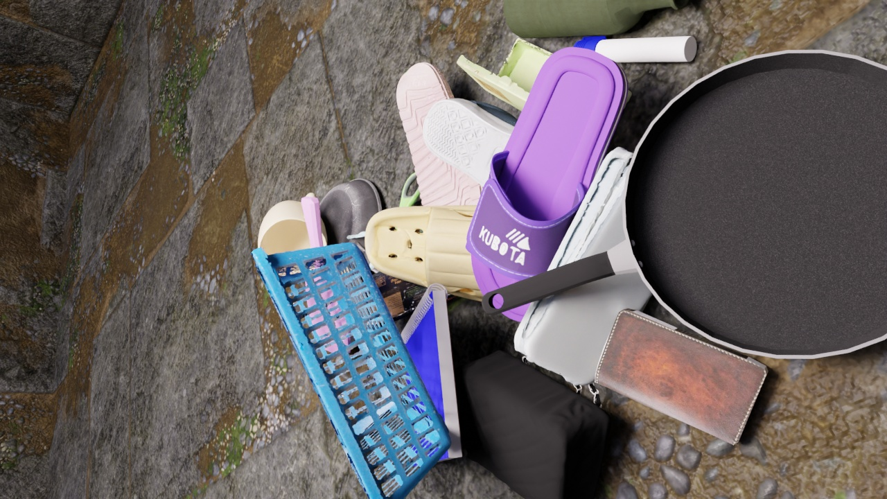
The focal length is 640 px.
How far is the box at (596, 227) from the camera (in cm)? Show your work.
Edge pixels: (631, 152), (527, 358)
Actual size parallel to the image plane ≈ 21.2 cm
Size in pixels = √((631 − 527)² + (358 − 152)²) = 231 px
Depth = focal length × actual size ÷ size in pixels = 640 × 21.2 ÷ 231 = 58.7 cm
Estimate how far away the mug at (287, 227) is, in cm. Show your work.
Edge pixels: (257, 236), (324, 226)
Actual size parallel to the image plane ≈ 9.9 cm
Size in pixels = √((324 − 257)² + (236 − 226)²) = 68 px
Depth = focal length × actual size ÷ size in pixels = 640 × 9.9 ÷ 68 = 93.2 cm
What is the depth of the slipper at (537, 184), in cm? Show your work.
Edge pixels: (599, 53), (482, 290)
Actual size parallel to the image plane ≈ 24.5 cm
Size in pixels = √((599 − 482)² + (290 − 53)²) = 264 px
Depth = focal length × actual size ÷ size in pixels = 640 × 24.5 ÷ 264 = 59.4 cm
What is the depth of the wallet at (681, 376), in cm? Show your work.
Edge pixels: (606, 344), (753, 406)
Actual size parallel to the image plane ≈ 13.4 cm
Size in pixels = √((753 − 606)² + (406 − 344)²) = 160 px
Depth = focal length × actual size ÷ size in pixels = 640 × 13.4 ÷ 160 = 53.6 cm
